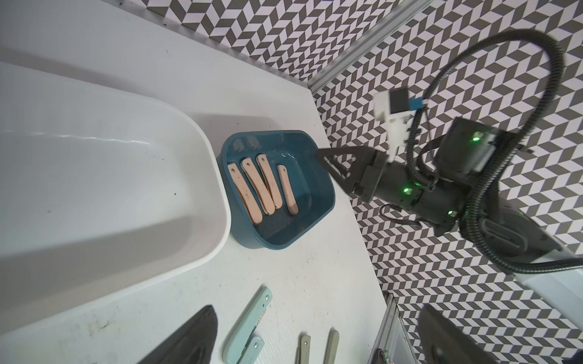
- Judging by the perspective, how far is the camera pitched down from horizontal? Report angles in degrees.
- Approx. 37 degrees
